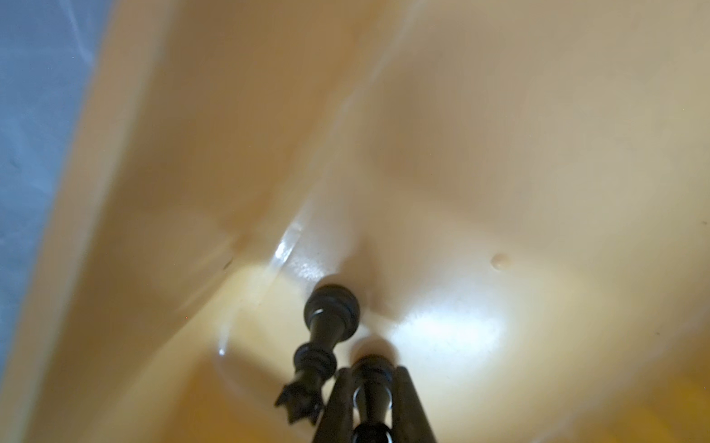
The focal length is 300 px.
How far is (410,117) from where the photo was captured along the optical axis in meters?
0.087

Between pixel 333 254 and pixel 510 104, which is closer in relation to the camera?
pixel 510 104

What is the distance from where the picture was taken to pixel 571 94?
79 mm

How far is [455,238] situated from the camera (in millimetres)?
97

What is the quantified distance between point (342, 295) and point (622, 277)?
0.093 m

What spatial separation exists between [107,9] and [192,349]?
10.3 cm

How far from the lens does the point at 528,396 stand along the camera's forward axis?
0.377ft

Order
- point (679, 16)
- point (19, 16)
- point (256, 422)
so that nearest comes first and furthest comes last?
point (679, 16), point (19, 16), point (256, 422)

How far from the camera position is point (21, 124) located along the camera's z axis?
0.356ft

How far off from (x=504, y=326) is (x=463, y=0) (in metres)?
0.096

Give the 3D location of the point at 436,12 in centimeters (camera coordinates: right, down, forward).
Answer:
(2.1, -5.1, 7.7)

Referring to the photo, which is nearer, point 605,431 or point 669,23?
point 669,23

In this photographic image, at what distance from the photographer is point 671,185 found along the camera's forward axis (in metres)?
0.083

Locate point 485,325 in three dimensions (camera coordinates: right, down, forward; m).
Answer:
(0.046, 0.034, 0.107)

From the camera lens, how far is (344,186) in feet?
0.315

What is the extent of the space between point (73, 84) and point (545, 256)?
159 mm

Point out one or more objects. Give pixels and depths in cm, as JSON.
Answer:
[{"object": "yellow rounded plastic tray", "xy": [560, 132], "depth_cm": 8.3}, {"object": "glossy black plastic chessman", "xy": [371, 404], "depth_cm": 10.0}]

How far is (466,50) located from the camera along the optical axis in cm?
7.9
